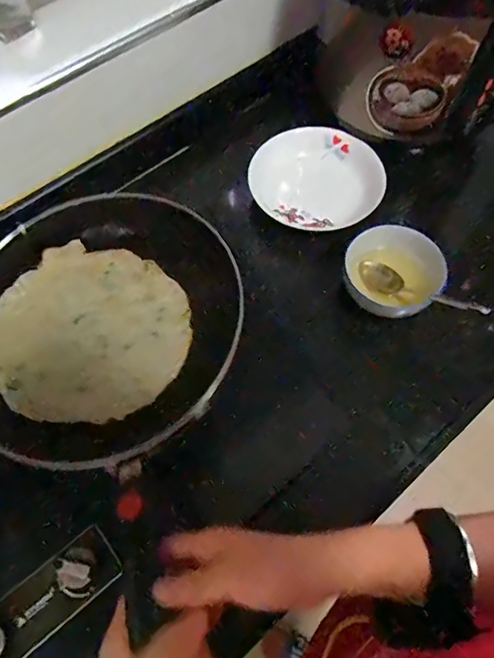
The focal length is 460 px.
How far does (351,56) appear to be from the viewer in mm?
612

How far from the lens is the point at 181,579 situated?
0.298 metres

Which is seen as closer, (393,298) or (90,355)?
(90,355)

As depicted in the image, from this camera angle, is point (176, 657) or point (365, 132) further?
point (365, 132)

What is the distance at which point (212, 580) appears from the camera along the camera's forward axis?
0.295 metres

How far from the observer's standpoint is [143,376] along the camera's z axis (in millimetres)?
463

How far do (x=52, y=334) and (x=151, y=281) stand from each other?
12.0 centimetres

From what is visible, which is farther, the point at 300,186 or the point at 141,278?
the point at 300,186

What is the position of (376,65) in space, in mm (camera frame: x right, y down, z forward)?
(170, -346, 597)

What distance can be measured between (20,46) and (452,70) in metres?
0.548

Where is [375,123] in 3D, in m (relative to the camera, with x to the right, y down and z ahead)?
(0.186, -0.298, 0.659)

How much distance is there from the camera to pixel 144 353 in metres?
0.473

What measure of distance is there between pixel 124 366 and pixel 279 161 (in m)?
0.393

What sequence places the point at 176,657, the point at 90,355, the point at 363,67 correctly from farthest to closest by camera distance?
1. the point at 363,67
2. the point at 90,355
3. the point at 176,657

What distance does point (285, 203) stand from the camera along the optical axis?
680 mm

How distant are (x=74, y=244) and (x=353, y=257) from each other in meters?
0.355

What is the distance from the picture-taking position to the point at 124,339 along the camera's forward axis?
1.577ft

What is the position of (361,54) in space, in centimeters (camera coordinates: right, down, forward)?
(15.1, -36.2, 60.0)

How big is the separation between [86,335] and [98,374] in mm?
46

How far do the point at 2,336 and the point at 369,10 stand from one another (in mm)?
572

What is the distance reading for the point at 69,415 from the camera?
45.4cm

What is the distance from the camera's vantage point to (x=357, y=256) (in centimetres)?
61.6

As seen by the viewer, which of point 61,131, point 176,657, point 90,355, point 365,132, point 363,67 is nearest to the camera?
point 176,657
